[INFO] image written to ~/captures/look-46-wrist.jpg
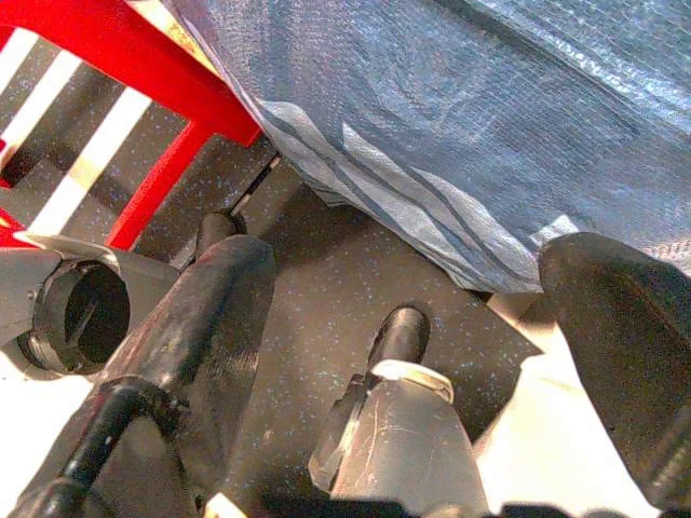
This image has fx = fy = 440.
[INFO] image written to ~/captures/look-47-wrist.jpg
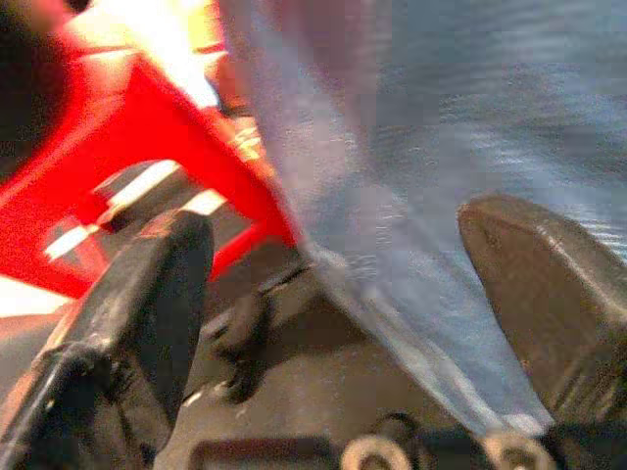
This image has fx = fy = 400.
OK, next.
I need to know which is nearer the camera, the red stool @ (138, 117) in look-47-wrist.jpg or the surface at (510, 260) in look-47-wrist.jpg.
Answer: The surface at (510, 260) in look-47-wrist.jpg, I think.
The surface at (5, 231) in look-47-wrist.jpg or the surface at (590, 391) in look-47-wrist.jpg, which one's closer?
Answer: The surface at (590, 391) in look-47-wrist.jpg is closer.
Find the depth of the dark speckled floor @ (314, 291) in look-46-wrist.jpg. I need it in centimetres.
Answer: I'd say 65.9 cm.
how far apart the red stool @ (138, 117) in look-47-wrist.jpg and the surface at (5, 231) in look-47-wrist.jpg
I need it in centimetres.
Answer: Looks like 16.4 cm.
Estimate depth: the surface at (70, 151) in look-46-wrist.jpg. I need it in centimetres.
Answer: The surface at (70, 151) in look-46-wrist.jpg sits about 67.7 cm away.
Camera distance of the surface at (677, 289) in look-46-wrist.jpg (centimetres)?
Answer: It's roughly 6.8 cm from the lens.
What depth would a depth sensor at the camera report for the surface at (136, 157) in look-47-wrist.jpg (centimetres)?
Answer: 38.4 cm or so.
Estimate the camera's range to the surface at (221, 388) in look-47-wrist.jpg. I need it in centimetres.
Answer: About 68.3 cm.
